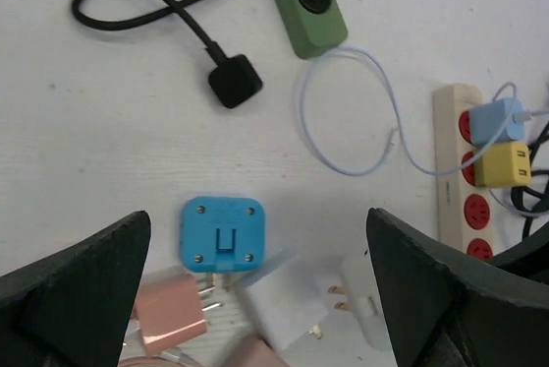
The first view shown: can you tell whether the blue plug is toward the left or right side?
right

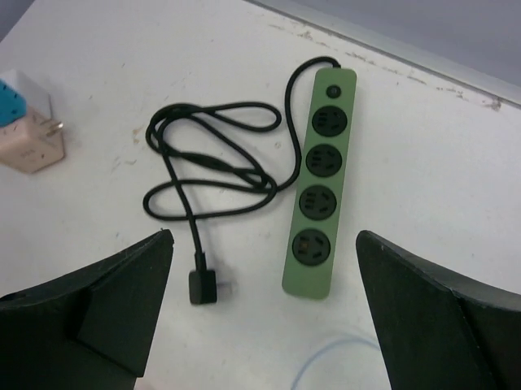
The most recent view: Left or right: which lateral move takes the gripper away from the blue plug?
right

